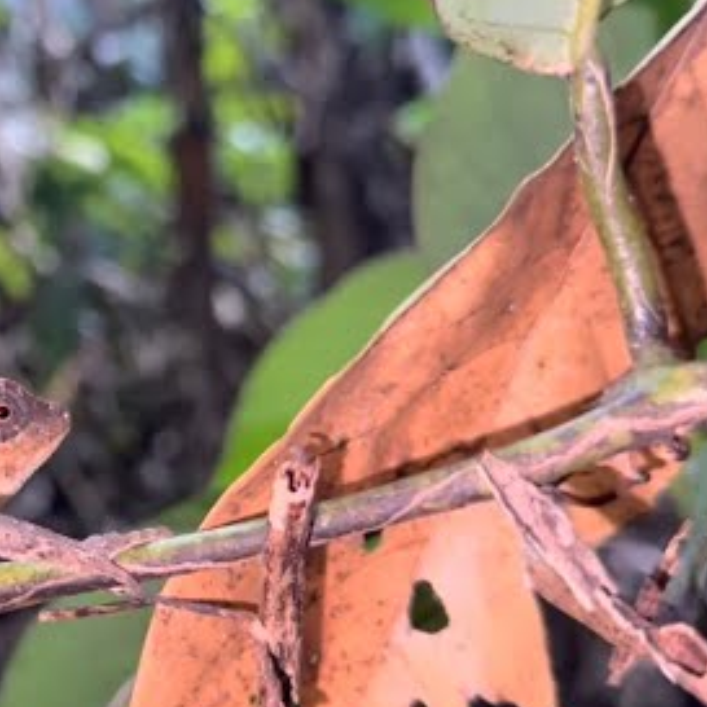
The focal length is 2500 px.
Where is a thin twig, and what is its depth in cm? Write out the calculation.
Position in the image: (617, 218)
Endpoints: (581, 66), (653, 361)
Span in the image = √((653 - 581)² + (361 - 66)²) = 304 px
Real span ≈ 3.7 cm
Depth = focal length × real span / span in the image = 2500 × 3.7 / 304 = 30.4 cm
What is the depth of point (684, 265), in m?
0.345
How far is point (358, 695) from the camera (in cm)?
34.6
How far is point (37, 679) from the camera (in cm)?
41.6
